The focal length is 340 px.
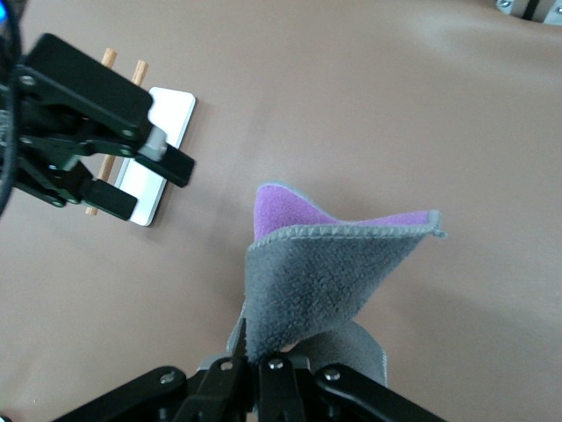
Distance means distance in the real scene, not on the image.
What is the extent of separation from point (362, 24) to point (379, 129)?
0.159 m

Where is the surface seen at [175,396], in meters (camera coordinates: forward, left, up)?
(0.105, 0.034, -0.058)

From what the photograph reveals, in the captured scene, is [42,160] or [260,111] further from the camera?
[260,111]

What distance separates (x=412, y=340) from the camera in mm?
390

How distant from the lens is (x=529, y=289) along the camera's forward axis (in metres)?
0.357

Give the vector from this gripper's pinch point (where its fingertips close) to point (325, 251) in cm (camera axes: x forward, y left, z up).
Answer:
(-2.1, -2.8, 4.3)

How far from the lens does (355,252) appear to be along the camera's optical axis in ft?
0.466

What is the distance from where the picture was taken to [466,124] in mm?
403

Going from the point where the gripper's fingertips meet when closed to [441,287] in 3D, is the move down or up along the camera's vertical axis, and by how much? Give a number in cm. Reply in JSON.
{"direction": "down", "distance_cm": 2.7}

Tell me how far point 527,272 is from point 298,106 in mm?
349

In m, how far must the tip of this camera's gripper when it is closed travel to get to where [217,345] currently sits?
0.351

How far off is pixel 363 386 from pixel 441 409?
13.64 inches

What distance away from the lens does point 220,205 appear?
1.687 feet

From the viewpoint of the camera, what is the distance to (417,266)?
0.400 metres

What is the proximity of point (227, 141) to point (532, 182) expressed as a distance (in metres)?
0.400

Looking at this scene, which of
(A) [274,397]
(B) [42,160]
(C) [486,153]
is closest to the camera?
(A) [274,397]

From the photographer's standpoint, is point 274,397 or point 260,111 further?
point 260,111

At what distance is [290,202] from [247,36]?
1.515ft

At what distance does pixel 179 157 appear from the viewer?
300mm

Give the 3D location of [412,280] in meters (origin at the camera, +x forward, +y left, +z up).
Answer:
(0.400, -0.152, -0.080)

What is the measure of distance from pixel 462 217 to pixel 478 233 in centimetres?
2.4

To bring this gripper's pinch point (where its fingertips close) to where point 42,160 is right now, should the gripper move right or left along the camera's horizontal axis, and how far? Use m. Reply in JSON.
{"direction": "left", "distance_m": 0.189}

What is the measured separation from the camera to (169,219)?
1.792 feet

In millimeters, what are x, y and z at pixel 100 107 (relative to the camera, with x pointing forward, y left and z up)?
(221, 120, 68)

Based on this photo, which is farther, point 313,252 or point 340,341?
point 340,341

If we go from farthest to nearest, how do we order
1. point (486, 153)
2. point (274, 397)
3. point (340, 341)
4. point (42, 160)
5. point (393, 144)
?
point (393, 144), point (486, 153), point (42, 160), point (340, 341), point (274, 397)

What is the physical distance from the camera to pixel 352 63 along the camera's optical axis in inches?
18.45
